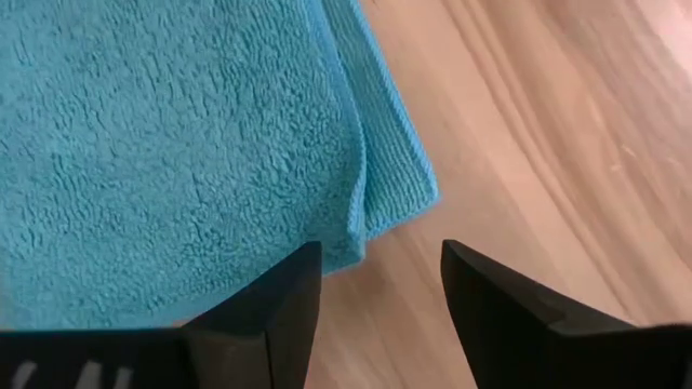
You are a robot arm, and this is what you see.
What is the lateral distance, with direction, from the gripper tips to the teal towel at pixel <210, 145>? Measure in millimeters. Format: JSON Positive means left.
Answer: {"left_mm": 64}
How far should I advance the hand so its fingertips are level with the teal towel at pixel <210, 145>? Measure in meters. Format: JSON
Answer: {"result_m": 0.034}
